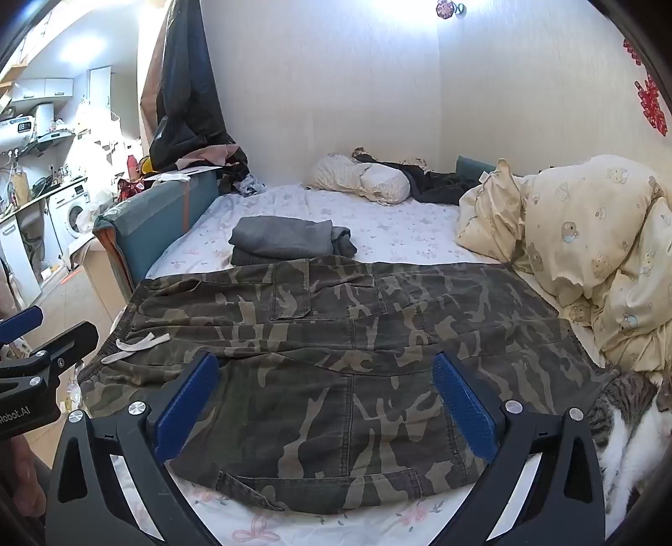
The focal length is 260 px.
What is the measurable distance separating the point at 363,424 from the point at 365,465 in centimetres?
5.8

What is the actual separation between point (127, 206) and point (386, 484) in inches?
28.88

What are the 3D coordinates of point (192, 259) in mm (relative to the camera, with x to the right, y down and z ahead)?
(-368, -56, 646)

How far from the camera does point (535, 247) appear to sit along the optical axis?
1.622ft

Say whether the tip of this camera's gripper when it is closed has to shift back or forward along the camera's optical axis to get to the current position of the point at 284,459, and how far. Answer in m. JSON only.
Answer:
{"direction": "forward", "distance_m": 0.116}

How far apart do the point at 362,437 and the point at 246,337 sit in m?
0.26

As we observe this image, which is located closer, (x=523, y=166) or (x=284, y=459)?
(x=284, y=459)

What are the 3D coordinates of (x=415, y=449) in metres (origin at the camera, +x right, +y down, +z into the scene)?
(0.108, 0.205, 0.249)

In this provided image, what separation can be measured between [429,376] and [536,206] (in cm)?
51.2

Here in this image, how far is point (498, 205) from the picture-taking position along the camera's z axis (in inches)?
23.44

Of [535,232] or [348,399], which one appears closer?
[348,399]

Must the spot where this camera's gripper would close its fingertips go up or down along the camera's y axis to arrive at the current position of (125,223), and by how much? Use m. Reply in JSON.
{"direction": "up", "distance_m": 0.167}

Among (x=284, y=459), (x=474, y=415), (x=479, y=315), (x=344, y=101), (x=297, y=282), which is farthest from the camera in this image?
(x=344, y=101)

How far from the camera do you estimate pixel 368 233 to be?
2.630 feet

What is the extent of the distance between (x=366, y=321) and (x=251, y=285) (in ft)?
0.86

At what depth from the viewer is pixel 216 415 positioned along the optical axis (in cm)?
29.4

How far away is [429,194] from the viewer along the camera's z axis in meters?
1.14

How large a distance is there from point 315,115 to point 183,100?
83.9 cm

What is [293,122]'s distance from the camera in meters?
1.41

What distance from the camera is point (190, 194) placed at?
2.840 feet

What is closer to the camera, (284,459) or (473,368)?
(284,459)

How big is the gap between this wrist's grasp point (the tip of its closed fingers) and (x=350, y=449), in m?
0.21

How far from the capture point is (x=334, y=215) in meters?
0.99

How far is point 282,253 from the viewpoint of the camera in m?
0.61

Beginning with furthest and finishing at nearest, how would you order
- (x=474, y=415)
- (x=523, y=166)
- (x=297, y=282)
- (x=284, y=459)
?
(x=523, y=166) → (x=297, y=282) → (x=284, y=459) → (x=474, y=415)

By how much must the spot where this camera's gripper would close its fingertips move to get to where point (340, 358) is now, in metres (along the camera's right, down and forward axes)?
(0.021, 0.084, 0.254)

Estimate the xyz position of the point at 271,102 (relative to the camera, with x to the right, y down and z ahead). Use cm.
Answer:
(-34.0, -110.8, 131.5)
